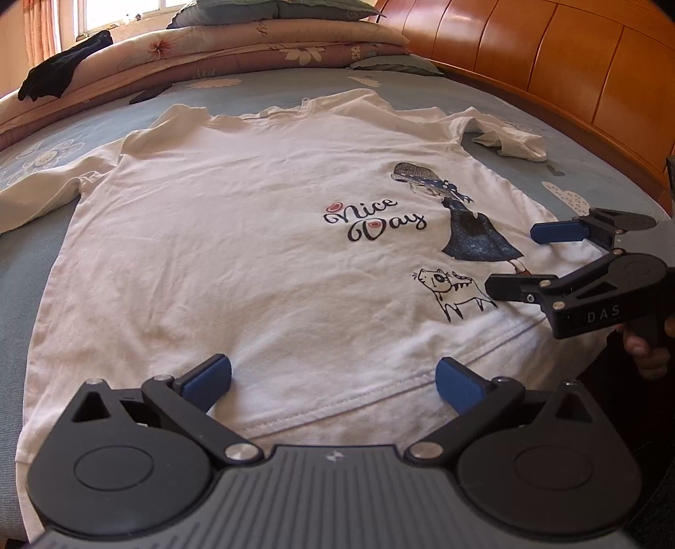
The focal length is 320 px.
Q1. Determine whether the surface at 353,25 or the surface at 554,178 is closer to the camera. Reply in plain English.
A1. Of the surface at 353,25 and the surface at 554,178, the shallower in depth is the surface at 554,178.

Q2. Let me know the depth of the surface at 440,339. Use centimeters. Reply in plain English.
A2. The distance from the camera to the surface at 440,339 is 16.9 cm.

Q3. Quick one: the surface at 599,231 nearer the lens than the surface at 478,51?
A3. yes

